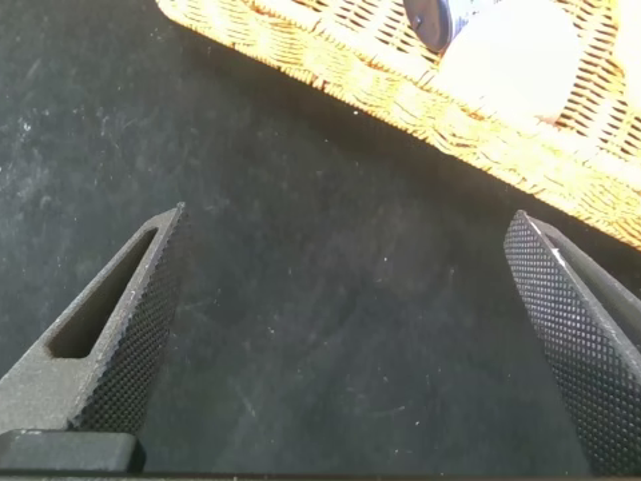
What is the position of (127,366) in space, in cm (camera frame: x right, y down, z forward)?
(-3.7, 2.4, 8.3)

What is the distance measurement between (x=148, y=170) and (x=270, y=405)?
15.7cm

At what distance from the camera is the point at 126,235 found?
26.0cm

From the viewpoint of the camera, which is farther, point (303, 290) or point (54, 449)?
point (303, 290)

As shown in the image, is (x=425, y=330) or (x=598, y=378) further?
(x=425, y=330)

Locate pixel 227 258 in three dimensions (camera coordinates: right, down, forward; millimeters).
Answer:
(-55, 11, 255)

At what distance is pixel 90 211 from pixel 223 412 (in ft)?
0.474

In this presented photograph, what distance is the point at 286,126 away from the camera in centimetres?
26.5

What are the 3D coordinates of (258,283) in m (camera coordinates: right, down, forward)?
(-0.036, 0.025, 0.252)

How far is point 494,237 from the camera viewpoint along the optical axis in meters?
0.250

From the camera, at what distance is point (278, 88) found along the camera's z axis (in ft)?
0.880

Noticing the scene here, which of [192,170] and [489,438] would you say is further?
[192,170]

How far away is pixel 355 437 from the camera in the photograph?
0.237m

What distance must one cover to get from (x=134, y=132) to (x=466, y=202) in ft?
0.677

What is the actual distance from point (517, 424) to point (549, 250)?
0.554 feet

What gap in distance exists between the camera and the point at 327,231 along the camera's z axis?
0.254 meters

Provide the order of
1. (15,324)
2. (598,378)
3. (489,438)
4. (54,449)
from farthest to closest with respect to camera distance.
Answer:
(15,324) > (489,438) > (598,378) > (54,449)

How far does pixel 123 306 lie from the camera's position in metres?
0.088

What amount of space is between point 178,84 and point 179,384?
18.2 cm

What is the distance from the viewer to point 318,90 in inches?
10.52

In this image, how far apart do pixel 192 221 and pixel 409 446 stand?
17.8cm

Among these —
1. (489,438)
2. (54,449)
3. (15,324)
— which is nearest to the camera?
(54,449)

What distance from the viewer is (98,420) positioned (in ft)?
0.237
